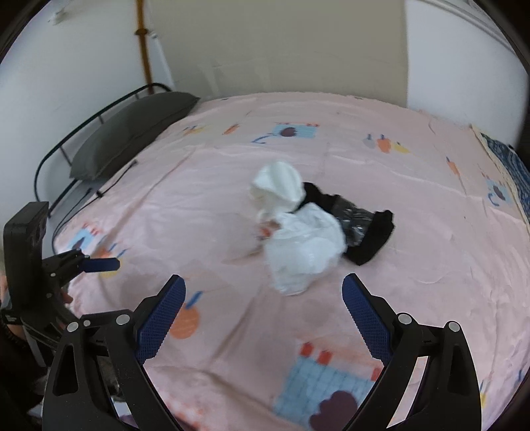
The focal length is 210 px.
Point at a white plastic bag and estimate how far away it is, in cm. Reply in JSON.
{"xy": [308, 244], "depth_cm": 18.8}
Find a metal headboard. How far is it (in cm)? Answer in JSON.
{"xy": [135, 93], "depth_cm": 76.5}
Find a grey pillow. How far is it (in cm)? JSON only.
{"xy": [131, 129], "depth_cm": 54.2}
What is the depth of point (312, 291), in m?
0.210
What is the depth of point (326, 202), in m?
0.219
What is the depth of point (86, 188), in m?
0.550
